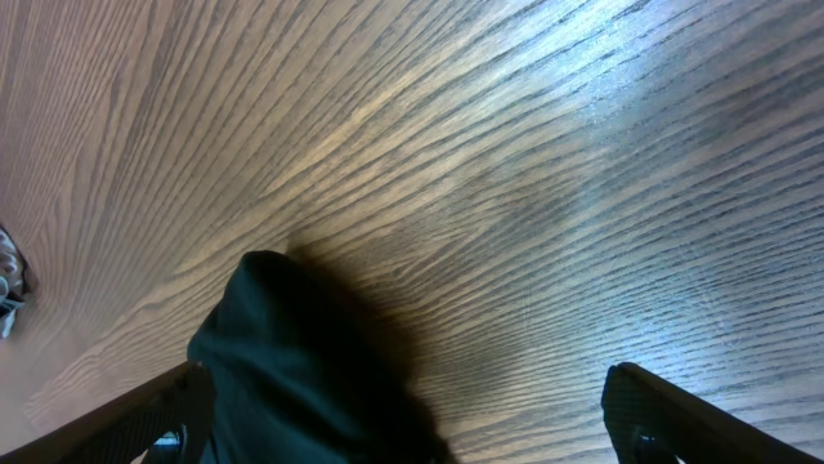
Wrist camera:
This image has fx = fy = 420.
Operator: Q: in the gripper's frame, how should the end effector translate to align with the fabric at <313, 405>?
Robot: 4.4 cm left; 8.1 cm down
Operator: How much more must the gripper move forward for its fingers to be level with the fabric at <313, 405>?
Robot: 6.8 cm
